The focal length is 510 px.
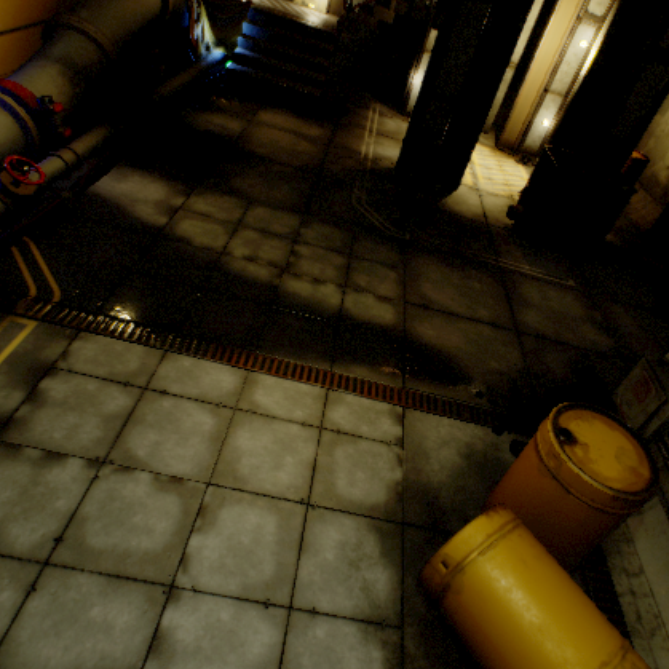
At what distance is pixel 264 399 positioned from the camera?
15.0 ft

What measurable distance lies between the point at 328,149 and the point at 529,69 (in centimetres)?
543

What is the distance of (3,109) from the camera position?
595cm

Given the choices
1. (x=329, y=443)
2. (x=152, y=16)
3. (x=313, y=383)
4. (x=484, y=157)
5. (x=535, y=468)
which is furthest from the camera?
(x=484, y=157)

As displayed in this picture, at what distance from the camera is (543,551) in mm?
3139

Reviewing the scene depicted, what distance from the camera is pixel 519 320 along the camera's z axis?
21.5 feet

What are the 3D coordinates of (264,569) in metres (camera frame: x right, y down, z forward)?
(-0.45, 1.57, 3.46)

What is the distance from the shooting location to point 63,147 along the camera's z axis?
6496 mm

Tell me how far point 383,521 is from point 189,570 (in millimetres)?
1426

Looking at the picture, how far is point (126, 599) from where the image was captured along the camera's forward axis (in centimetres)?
316

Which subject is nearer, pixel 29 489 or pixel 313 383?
pixel 29 489

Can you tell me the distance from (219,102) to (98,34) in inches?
115

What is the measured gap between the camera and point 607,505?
10.1 ft

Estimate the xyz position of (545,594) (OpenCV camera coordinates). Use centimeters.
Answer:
(123, 151, 287)

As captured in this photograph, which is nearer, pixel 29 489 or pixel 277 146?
pixel 29 489

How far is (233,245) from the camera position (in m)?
6.33

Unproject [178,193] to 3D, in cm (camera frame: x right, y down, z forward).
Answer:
(-204, -186, 694)

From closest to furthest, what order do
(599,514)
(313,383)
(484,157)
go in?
(599,514), (313,383), (484,157)

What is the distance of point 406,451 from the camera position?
14.7ft

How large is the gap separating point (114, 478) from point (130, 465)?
0.14 meters

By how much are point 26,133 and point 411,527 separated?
598 cm

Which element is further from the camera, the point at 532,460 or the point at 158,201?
the point at 158,201

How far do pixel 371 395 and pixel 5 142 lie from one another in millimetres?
4840
